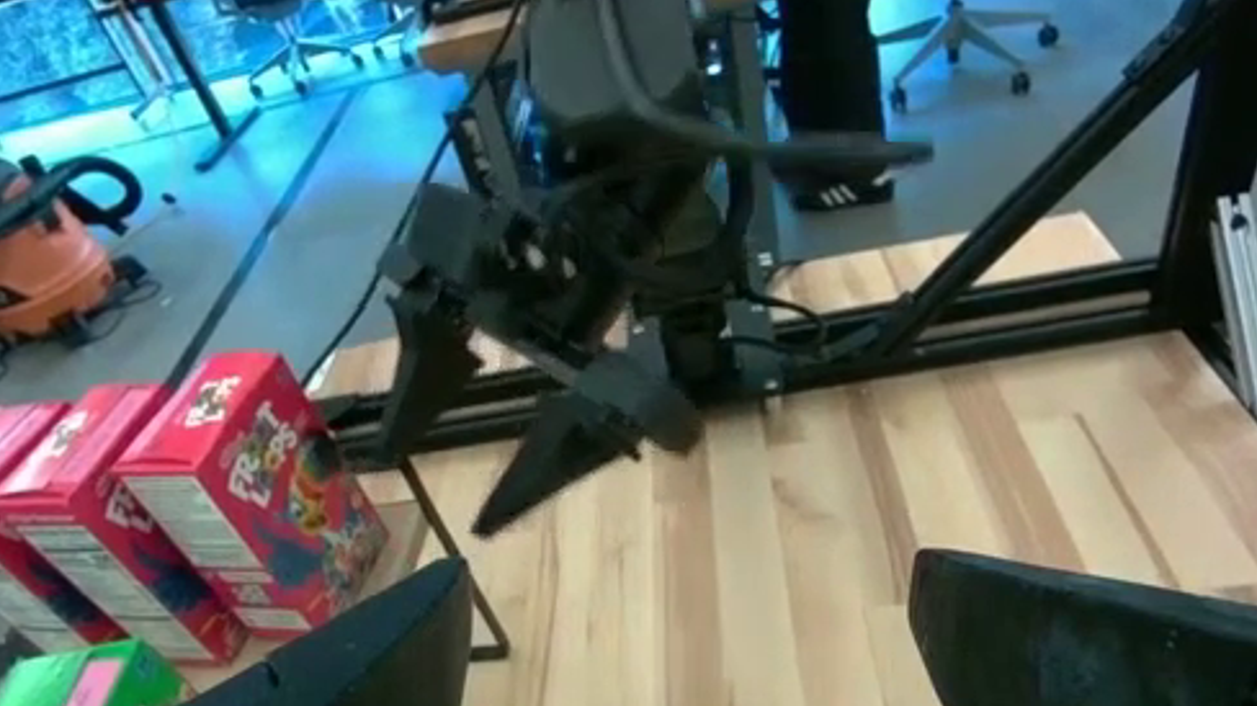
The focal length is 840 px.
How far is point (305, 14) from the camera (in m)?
4.320
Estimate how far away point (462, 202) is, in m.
0.328
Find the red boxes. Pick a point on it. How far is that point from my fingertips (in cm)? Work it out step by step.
Where the fingertips would meet: pixel (688, 594), depth ≈ 11.0 cm
Red boxes: pixel (166, 503), depth ≈ 33.2 cm
Forward = object depth - fingertip depth = 33.2 - 11.0 = 22.2 cm
Right of the fingertips ≈ -18.8 cm
Down from the fingertips ≈ 0.3 cm
Distance = √(forward² + right² + down²) = √(22.2² + (-18.8)² + 0.3²) = 29.1 cm
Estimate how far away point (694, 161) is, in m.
0.370
